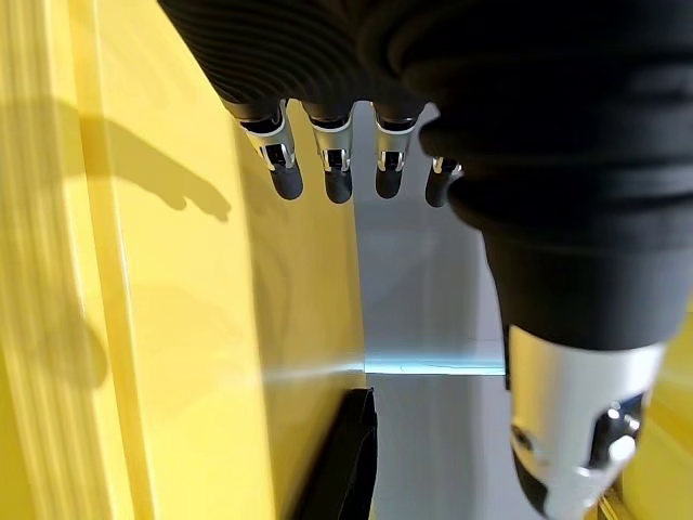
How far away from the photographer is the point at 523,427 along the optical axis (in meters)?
0.067

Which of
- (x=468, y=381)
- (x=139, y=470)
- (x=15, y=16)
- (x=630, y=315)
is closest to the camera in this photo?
(x=630, y=315)

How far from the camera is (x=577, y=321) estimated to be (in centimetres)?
5.3

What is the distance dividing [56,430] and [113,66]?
0.381 feet

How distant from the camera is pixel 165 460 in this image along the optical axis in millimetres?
128

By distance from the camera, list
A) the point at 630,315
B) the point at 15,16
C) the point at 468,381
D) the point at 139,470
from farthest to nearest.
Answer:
the point at 468,381 > the point at 139,470 > the point at 15,16 > the point at 630,315

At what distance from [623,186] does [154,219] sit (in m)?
0.137

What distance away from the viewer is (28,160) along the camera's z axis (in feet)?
0.307

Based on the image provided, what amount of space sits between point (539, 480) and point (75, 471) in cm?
13.0

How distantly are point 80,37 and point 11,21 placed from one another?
16mm

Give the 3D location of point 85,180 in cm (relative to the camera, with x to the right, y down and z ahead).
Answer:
(-8.0, -3.0, 10.1)

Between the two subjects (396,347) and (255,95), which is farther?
(396,347)

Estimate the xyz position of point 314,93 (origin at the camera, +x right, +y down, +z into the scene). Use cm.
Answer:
(-1.0, -4.9, 9.0)

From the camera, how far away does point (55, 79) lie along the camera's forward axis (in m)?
0.093

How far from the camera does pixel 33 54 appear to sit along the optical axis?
9.0cm

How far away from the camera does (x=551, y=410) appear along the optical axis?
61 millimetres

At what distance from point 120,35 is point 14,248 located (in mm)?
77

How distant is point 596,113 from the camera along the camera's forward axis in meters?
0.042

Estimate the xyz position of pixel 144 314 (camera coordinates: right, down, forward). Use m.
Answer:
(-0.074, 0.012, 0.120)

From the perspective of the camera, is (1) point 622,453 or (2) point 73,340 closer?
(1) point 622,453

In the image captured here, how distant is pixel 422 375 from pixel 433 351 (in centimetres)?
6.2

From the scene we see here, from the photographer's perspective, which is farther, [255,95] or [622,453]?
[255,95]

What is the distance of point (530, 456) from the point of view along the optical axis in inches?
2.66
